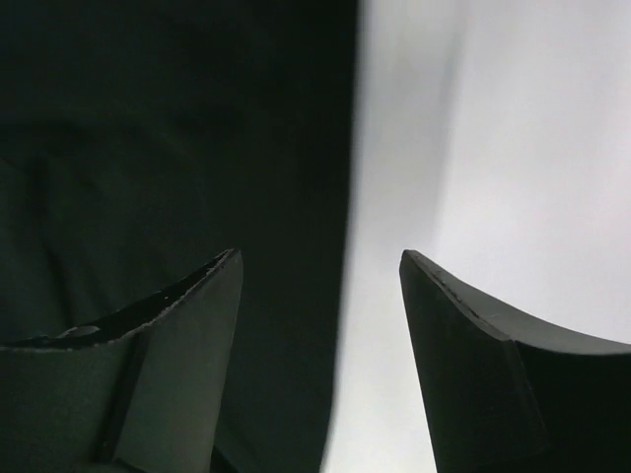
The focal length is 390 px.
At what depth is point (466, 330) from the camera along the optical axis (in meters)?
0.087

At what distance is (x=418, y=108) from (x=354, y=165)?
42 millimetres

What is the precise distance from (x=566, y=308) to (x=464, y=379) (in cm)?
15.2

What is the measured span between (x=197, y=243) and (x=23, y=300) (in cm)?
15.5

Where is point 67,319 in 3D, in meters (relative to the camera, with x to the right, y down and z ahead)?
(-0.186, 0.072, 0.290)

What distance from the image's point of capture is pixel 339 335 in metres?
0.245

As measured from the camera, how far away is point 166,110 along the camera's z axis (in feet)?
0.709

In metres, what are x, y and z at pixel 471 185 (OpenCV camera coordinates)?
(0.079, -0.020, 0.193)

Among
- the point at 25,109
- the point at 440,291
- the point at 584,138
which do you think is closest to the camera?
the point at 440,291

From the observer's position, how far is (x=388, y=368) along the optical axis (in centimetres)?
24.1

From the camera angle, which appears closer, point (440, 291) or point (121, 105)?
point (440, 291)

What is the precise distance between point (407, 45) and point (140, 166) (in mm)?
165

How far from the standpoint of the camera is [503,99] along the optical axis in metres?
0.179

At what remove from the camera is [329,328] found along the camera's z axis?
0.245 metres

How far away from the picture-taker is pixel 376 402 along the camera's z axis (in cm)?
25.3

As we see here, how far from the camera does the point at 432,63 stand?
7.10 inches

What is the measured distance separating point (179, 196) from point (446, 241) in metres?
0.158

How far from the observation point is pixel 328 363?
253 mm

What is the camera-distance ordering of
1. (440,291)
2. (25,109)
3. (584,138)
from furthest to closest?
(25,109) → (584,138) → (440,291)

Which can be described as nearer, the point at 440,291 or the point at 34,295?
the point at 440,291

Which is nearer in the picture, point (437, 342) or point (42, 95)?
point (437, 342)

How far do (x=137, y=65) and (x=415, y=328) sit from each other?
19.5cm

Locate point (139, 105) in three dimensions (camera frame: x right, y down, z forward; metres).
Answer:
(-0.098, -0.067, 0.218)
